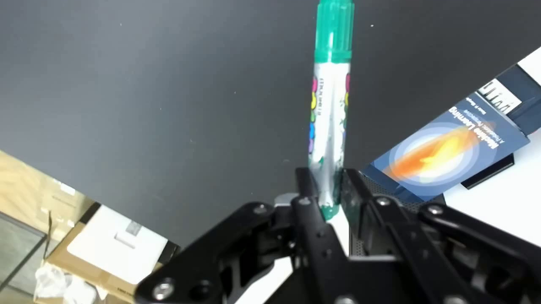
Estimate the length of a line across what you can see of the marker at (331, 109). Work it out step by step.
True size ≈ 1.8 cm
Edge pixels: (311, 108), (347, 110)
Apparent size = √((347 - 311)² + (110 - 108)²) = 36 px
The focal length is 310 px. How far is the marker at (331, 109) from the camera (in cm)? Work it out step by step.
Depth = focal length × true size / apparent size = 310 × 1.8 / 36 = 15.5 cm
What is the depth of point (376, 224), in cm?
11.6
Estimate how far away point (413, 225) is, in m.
0.103
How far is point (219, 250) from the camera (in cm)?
9.7
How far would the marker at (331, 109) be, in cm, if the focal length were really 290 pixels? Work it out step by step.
Depth = focal length × true size / apparent size = 290 × 1.8 / 36 = 14.5 cm
